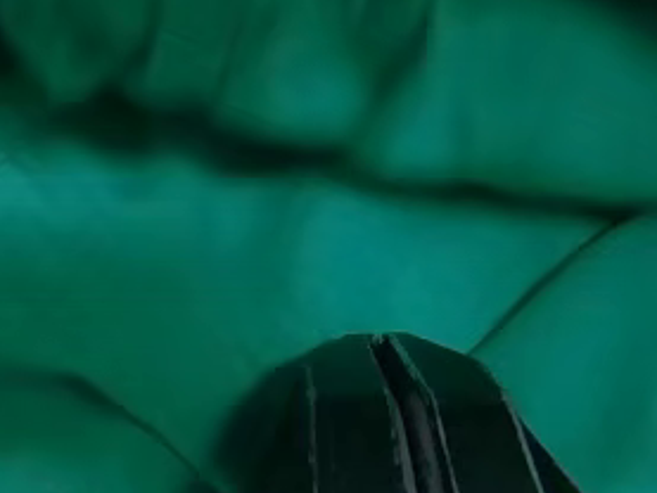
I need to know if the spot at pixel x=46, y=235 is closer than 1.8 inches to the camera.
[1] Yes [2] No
2
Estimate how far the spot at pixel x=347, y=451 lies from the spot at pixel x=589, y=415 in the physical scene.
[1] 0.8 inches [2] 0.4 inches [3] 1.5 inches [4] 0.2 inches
3
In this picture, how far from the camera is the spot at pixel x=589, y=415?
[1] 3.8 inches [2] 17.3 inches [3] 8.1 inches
1
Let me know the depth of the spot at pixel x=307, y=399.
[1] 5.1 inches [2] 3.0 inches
2
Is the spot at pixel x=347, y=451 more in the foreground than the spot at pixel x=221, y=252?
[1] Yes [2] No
1
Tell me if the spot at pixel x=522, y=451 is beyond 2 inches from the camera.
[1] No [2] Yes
2
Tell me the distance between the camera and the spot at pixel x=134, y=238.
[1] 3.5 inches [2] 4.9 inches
1
